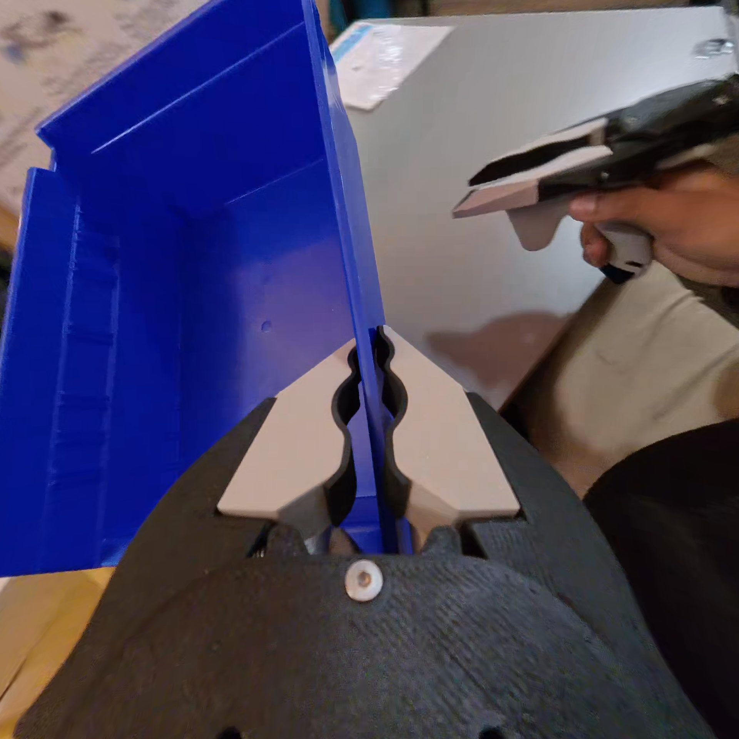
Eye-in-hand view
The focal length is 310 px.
How far is the point at (x=224, y=184) from me, looking through this camera? Use cm.
26.4

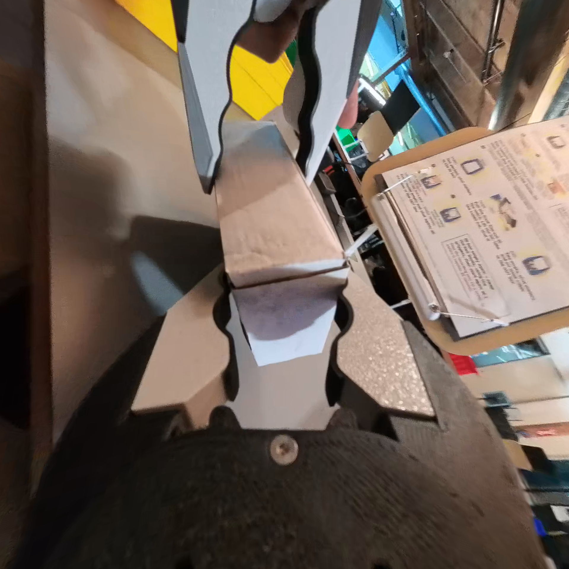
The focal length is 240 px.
How far is the point at (x=290, y=173) from me, looking through this camera? Use cm.
13.7

